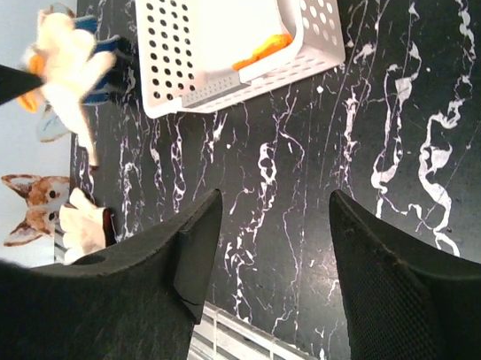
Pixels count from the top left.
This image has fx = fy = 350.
Prompt: Suppose you drive the end effector forward by 400 mm. Would you still come up short of the white perforated storage basket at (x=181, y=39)?
Response: No.

Prompt: How far do I shift left or right to line up with the white perforated storage basket? A rough figure will do.
Response: Approximately 118 mm left.

